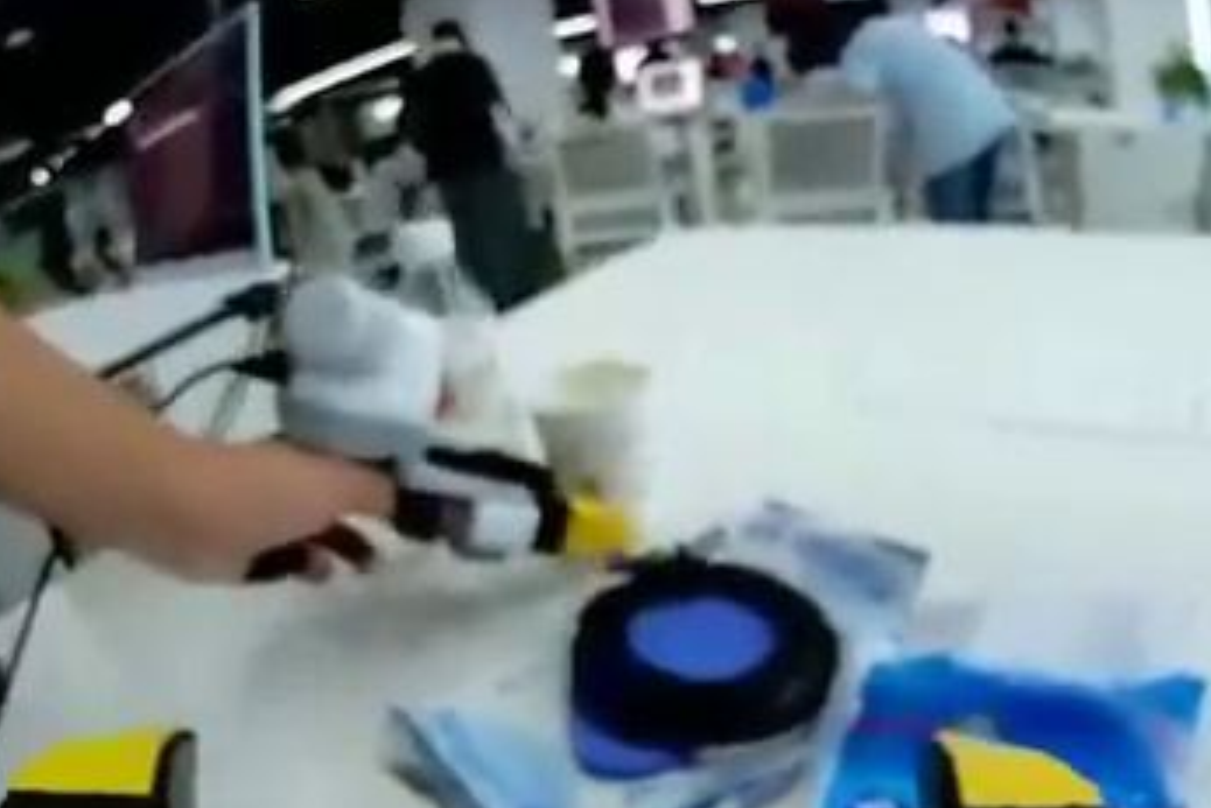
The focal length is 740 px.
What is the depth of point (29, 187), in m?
4.09
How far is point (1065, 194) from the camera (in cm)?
244.1
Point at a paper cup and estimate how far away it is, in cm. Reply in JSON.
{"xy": [575, 421], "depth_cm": 36.9}
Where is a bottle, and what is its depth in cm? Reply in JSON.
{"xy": [484, 414], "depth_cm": 43.2}
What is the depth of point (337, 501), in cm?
30.1
